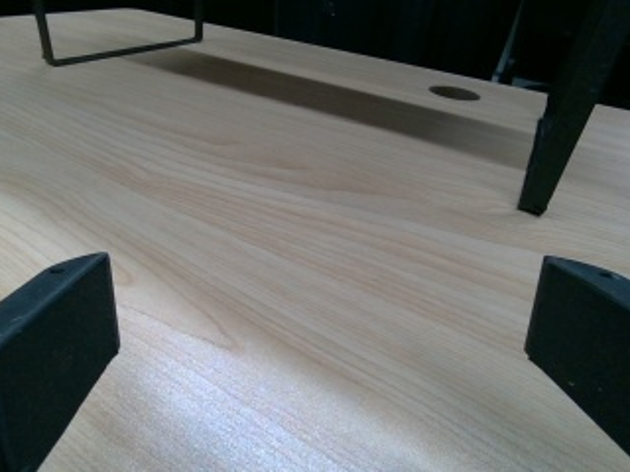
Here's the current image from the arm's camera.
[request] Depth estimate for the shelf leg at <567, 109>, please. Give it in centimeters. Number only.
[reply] 29.2
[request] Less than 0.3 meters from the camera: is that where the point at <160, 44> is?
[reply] No
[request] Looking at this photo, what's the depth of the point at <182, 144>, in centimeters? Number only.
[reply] 35.7
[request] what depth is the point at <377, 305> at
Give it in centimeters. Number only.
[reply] 22.3
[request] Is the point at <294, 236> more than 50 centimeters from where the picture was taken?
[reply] No
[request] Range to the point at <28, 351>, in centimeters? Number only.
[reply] 5.8
